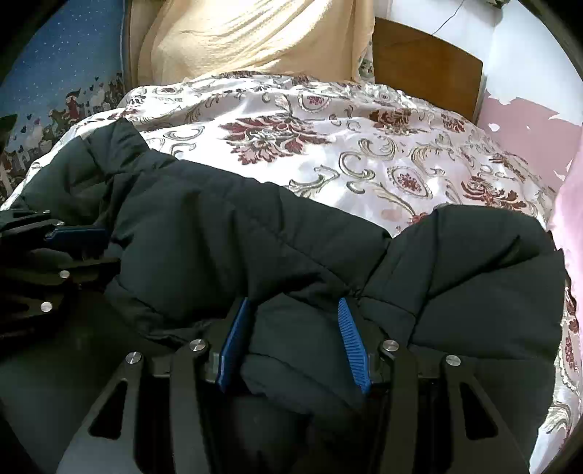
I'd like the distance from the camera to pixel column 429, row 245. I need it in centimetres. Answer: 11
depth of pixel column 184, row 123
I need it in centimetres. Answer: 30
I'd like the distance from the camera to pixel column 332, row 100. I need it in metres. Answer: 0.38
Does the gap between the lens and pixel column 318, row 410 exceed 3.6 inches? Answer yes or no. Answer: No.
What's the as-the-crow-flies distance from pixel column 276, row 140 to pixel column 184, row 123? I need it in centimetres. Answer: 18
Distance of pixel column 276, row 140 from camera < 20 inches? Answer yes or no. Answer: Yes.
